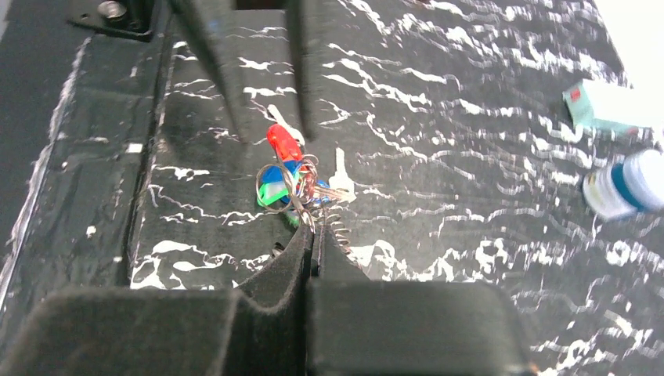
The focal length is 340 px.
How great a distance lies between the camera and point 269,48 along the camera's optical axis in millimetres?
364

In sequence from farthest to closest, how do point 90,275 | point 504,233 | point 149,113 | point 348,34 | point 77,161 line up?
point 348,34, point 504,233, point 149,113, point 77,161, point 90,275

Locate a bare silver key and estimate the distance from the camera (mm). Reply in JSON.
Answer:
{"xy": [337, 168], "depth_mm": 332}

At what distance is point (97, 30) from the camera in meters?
0.311

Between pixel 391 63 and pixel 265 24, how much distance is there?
15.4cm

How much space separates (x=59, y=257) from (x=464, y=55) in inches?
19.50

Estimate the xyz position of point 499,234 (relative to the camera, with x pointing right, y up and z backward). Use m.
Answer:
(0.180, -0.046, -0.363)

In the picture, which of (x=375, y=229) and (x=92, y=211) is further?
(x=375, y=229)

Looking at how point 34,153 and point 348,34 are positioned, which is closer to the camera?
point 34,153

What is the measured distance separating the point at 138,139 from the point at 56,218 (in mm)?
85

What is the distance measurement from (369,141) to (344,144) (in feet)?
0.096

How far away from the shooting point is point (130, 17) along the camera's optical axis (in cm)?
32.4

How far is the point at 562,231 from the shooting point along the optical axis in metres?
0.393

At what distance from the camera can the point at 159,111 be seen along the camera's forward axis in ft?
0.985

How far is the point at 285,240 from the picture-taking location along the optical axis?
0.953ft

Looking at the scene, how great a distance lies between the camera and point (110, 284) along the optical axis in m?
0.242

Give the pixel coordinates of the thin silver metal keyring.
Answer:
(301,185)

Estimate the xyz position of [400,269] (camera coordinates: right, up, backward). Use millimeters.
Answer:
(62, -71, -313)

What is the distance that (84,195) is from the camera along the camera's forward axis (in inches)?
10.15
